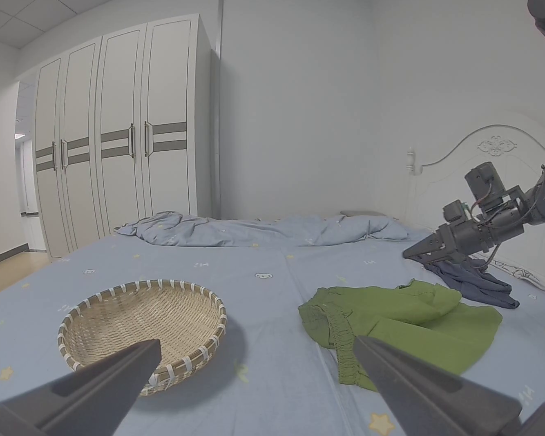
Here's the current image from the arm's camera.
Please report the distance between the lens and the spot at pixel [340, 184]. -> Approx. 1.95 m.
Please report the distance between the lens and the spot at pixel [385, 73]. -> Approx. 1.65 m.
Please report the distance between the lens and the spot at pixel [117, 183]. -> Approx. 1.29 m.
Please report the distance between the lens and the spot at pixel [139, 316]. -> Approx. 0.36 m.
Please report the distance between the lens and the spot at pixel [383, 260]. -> Approx. 0.77 m.
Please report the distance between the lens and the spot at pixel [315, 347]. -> Approx. 0.34 m.
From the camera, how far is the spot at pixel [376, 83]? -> Approx. 1.79 m.
